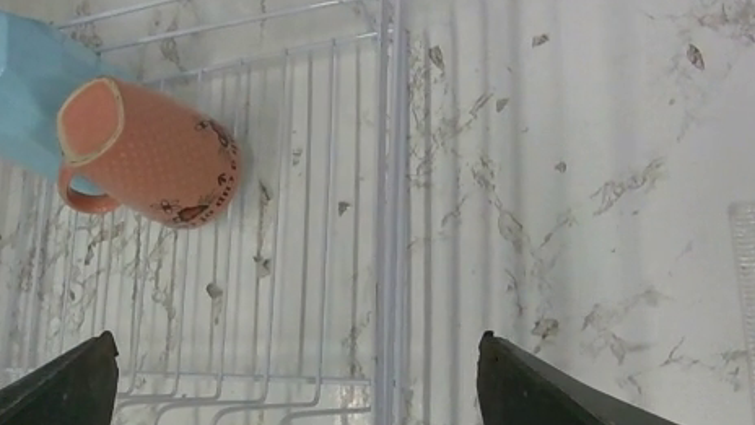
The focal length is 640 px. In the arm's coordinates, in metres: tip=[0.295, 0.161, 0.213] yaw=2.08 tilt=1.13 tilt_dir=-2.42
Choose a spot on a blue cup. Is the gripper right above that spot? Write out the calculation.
Blue cup: pixel (4, 72)
Going straight down, the gripper lands at: (456, 381)
Offset right in the picture ≈ -0.187 m
Offset up in the picture ≈ 0.150 m
Picture right, in the arm's axes = (cos(yaw), sin(yaw)) = (cos(2.08), sin(2.08)) = (-0.487, 0.873)
Picture up, in the arm's axes = (-sin(yaw), cos(yaw)) = (-0.873, -0.487)
Move = offset right × picture right + offset up × picture up = -0.187 × (-0.487, 0.873) + 0.150 × (-0.873, -0.487) = (-0.040, -0.236) m
New position = tip + move = (0.295, 0.161) + (-0.040, -0.236) = (0.255, -0.075) m
Length of the move = √((-0.040)² + (-0.236)²) = 0.239 m
Lined up (within 0.02 m)? 0.239 ≥ 0.02, so no
